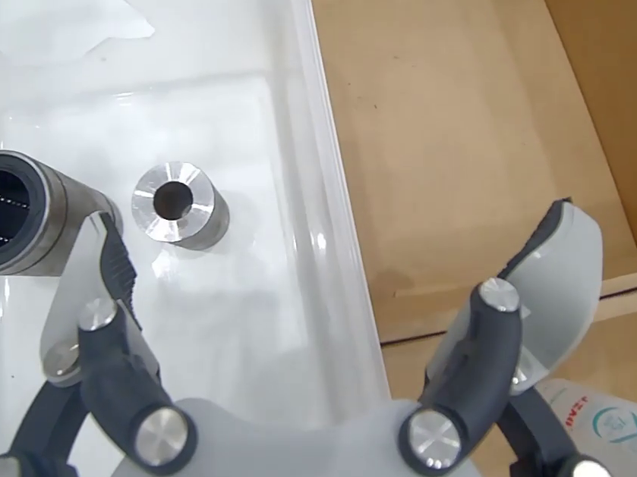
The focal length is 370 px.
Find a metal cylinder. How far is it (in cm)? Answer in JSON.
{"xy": [7, 212], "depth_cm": 17.2}
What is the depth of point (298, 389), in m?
0.195
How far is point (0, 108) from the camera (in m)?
0.219
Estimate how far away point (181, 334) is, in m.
0.199
